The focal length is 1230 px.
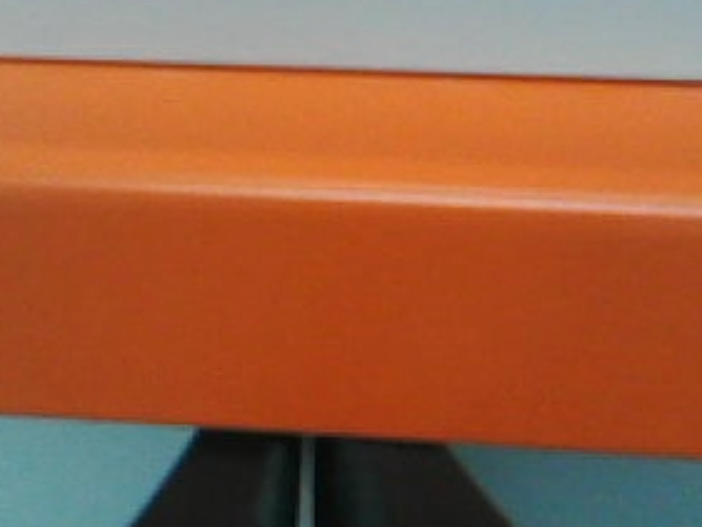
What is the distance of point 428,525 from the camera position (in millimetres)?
84

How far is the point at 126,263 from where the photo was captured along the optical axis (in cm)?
10.1

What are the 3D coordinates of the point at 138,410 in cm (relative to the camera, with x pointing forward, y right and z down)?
(10.1, -1.7, 1.2)

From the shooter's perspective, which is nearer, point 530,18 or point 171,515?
point 171,515

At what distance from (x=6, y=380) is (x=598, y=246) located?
0.05 metres

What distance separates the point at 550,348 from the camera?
97 mm

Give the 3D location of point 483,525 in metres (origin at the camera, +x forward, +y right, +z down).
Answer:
(0.085, 0.009, 0.017)

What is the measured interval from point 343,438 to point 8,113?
1.75 inches

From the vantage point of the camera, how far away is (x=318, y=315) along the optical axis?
0.10 meters

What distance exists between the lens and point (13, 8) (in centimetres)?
11.4

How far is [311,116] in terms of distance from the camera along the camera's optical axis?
11.4 centimetres

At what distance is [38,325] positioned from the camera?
0.10 metres

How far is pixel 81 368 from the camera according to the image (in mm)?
102

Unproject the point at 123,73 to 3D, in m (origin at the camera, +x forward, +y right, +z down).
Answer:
(0.120, -0.022, -0.019)

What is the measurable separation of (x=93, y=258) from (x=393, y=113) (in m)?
0.03

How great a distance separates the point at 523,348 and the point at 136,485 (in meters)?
0.07

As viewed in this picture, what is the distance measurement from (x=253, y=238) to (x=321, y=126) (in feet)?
0.06

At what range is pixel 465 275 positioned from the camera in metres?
0.10

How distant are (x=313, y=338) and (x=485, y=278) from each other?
1.4cm

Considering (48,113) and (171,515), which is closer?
(171,515)
